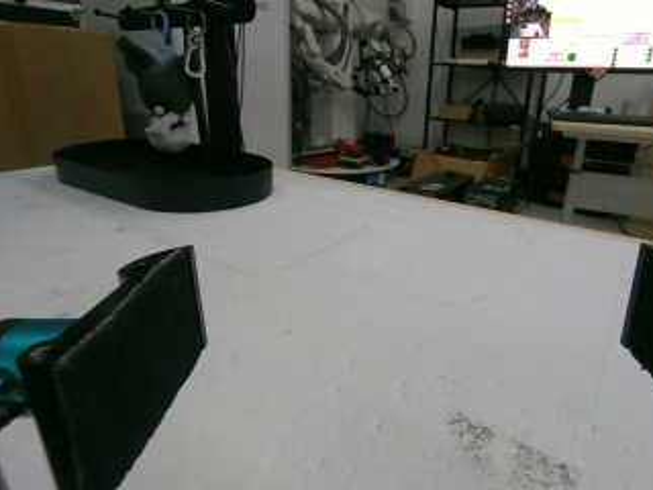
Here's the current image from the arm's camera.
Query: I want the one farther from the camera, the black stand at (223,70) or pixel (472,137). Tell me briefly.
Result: Pixel (472,137) lies farther out.
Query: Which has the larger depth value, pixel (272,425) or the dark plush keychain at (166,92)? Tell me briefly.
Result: I think the dark plush keychain at (166,92).
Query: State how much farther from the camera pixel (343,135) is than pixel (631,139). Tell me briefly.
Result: It's 1.810 m deeper.
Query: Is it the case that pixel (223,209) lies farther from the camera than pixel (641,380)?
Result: yes
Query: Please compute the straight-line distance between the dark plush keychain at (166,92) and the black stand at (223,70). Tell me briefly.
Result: Roughly 0.076 m.
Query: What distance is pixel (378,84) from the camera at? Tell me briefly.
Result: Roughly 2.973 m from the viewpoint.
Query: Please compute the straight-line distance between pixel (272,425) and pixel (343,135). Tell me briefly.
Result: My estimate is 2.905 m.
